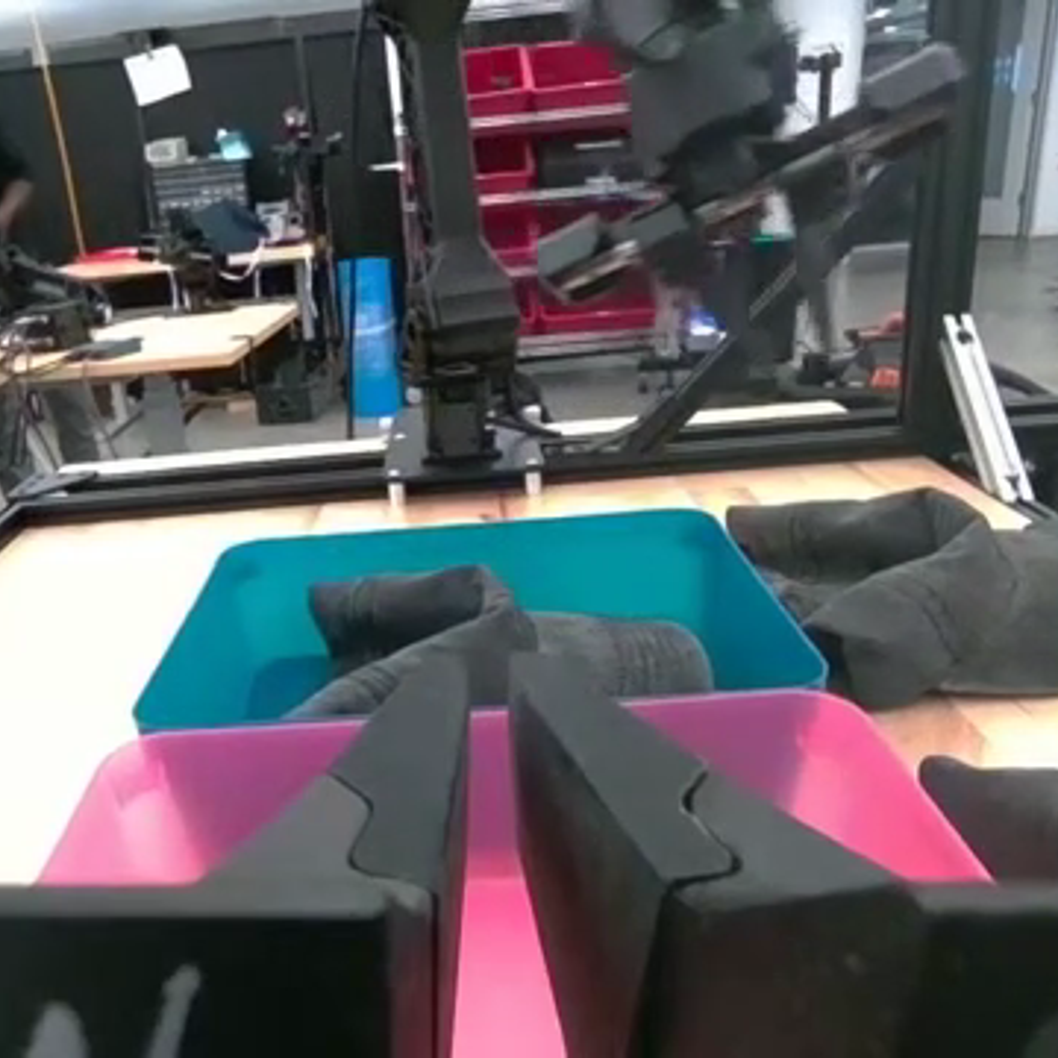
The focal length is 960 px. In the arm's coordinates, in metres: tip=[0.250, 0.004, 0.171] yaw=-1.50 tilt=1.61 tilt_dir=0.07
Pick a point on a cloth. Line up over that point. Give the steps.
Cloth: at (941, 603)
Going straight down, the gripper lands: below the picture
Gap right in the picture ≈ 0.226 m
Gap up in the picture ≈ 0.307 m
Picture right, in the arm's axes = (cos(yaw), sin(yaw)) = (cos(-1.50), sin(-1.50)) = (0.071, -0.997)
Picture up, in the arm's axes = (-sin(yaw), cos(yaw)) = (0.997, 0.071)
Move = gap right · picture right + gap up · picture up = 0.226 · (0.071, -0.997) + 0.307 · (0.997, 0.071) = (0.322, -0.204) m
Target = tip + move = (0.250, 0.004) + (0.322, -0.204) = (0.572, -0.200) m
Distance to move = √(0.322² + (-0.204)²) = 0.381 m
Lined up to begin with (within 0.02 m)? 0.381 ≥ 0.02, so no
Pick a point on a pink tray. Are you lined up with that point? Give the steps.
Pink tray: at (192, 789)
Going straight down, the gripper lands: below the picture
Gap right in the picture ≈ -0.100 m
Gap up in the picture ≈ 0.205 m
Picture right, in the arm's axes = (cos(yaw), sin(yaw)) = (cos(-1.50), sin(-1.50)) = (0.071, -0.997)
Picture up, in the arm's axes = (-sin(yaw), cos(yaw)) = (0.997, 0.071)
Move = gap right · picture right + gap up · picture up = -0.100 · (0.071, -0.997) + 0.205 · (0.997, 0.071) = (0.197, 0.114) m
Target = tip + move = (0.250, 0.004) + (0.197, 0.114) = (0.447, 0.118) m
Distance to move = √(0.197² + 0.114²) = 0.228 m
Lined up (within 0.02 m)? 0.228 ≥ 0.02, so no
